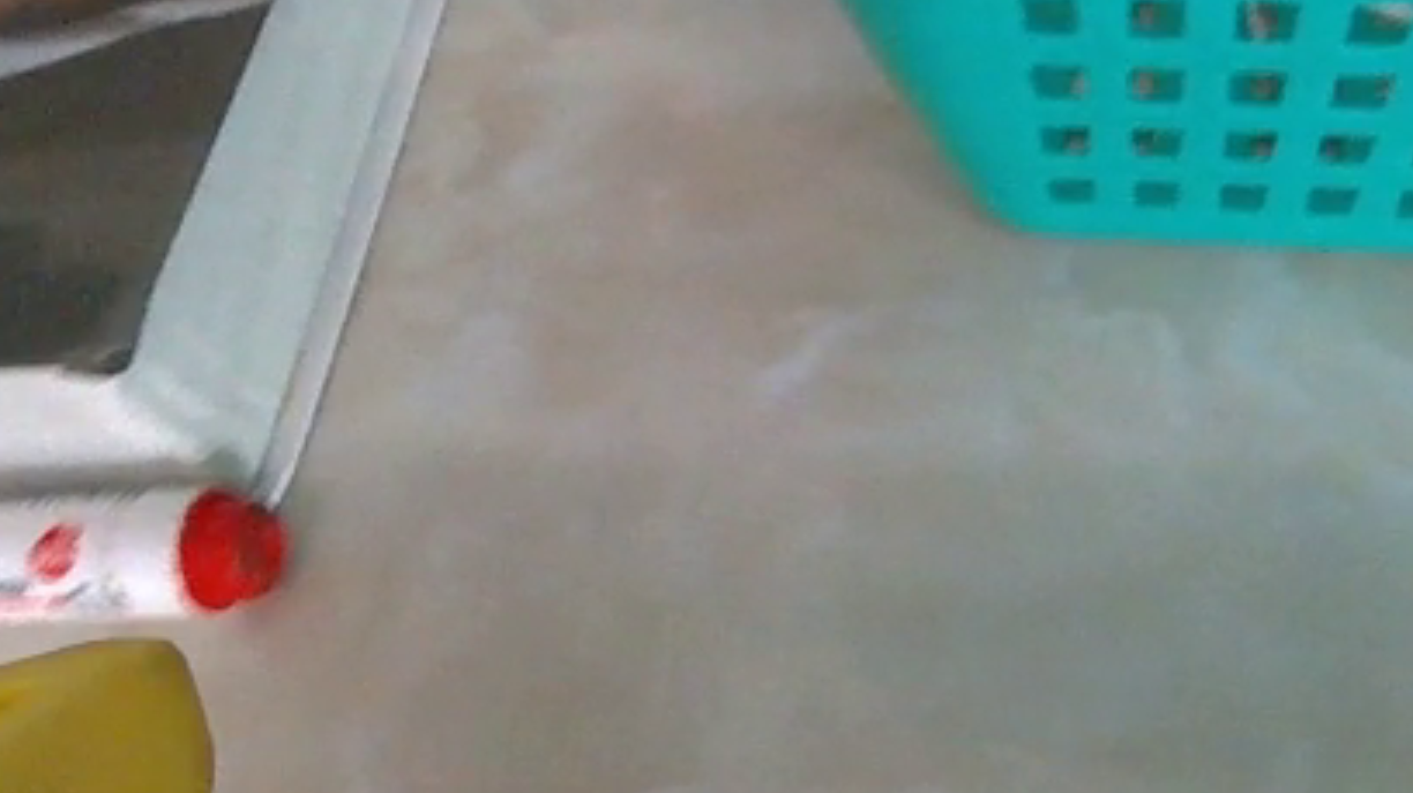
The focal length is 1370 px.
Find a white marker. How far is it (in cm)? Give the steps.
Pixel: (140, 555)
Edge pixels: (29, 498), (36, 619)
Apparent size = √((36 − 29)² + (619 − 498)²) = 121 px
Physical size ≈ 1.6 cm
Depth = focal length × physical size / apparent size = 1370 × 1.6 / 121 = 18.1 cm
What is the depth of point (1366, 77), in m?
0.144
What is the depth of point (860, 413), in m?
0.182
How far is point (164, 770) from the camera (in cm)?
9.1
